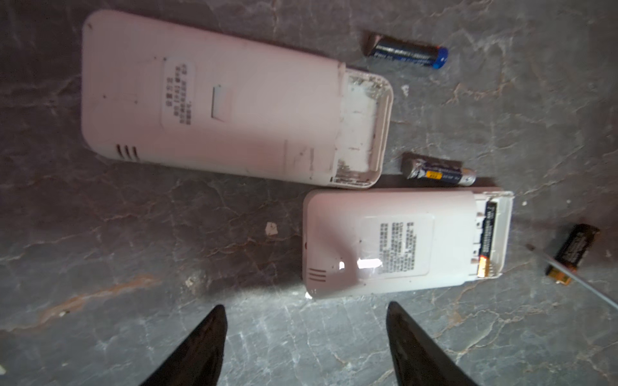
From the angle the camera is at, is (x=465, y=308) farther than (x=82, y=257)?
Yes

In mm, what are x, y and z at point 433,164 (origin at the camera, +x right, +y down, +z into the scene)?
(71, -14, 122)

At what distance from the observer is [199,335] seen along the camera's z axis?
7.5 cm

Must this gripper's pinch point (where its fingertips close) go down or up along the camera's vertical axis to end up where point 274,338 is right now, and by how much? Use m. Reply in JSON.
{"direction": "down", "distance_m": 0.029}

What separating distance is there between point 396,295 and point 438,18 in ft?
0.502

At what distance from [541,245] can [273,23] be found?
220mm

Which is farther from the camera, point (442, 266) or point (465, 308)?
point (465, 308)

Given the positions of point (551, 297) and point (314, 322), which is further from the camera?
point (551, 297)

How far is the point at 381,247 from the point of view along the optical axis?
11.3cm

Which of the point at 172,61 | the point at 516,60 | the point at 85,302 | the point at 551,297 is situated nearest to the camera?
the point at 172,61

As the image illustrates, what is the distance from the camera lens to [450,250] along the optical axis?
0.395ft

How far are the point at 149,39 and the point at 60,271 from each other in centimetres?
10.8

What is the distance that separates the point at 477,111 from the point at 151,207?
189 millimetres

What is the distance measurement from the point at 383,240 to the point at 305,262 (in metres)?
0.042

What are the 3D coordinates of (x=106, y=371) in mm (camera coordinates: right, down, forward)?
(-104, 87, 112)

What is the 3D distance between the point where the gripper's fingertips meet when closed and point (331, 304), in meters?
0.041

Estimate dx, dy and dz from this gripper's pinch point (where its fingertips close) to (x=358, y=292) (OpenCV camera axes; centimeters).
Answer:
(2.8, -0.1, 2.0)

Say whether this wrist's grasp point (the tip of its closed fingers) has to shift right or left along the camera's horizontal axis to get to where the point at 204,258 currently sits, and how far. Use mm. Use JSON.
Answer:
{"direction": "left", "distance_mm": 53}

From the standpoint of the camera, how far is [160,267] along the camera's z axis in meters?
0.111

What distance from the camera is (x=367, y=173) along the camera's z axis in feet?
0.376

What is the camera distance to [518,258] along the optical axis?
0.497 ft

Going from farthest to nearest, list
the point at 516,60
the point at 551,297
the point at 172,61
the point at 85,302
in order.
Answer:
the point at 551,297 > the point at 516,60 > the point at 85,302 > the point at 172,61

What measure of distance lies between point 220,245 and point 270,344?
2.46 inches

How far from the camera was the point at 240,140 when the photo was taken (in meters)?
0.094

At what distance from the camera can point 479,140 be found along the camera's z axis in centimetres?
13.4

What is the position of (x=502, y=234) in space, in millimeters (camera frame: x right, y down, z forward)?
(119, 24, 132)

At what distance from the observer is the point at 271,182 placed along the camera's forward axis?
11.5cm
